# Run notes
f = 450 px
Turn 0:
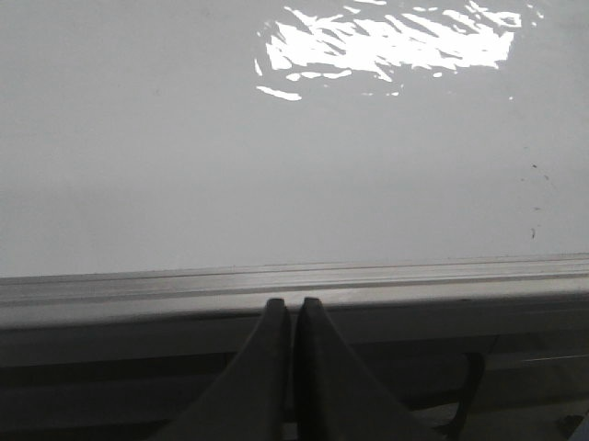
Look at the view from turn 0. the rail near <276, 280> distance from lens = 18 cm
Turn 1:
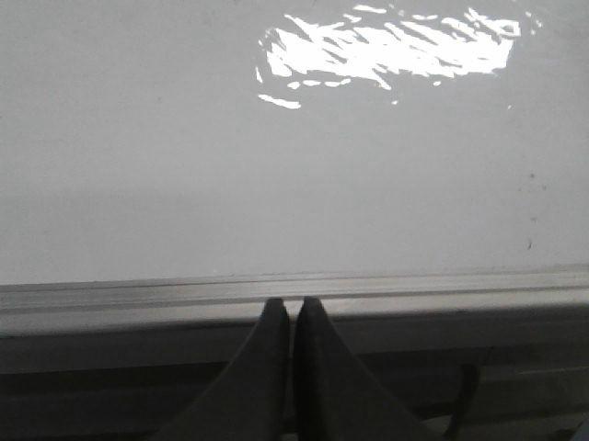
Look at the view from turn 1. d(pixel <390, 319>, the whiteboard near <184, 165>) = 10 cm
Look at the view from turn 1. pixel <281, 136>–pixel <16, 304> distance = 12 cm
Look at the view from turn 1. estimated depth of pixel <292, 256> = 19 cm
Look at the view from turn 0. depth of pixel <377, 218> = 19 cm
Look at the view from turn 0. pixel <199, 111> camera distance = 19 cm
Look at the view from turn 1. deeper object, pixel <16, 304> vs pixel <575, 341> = pixel <575, 341>
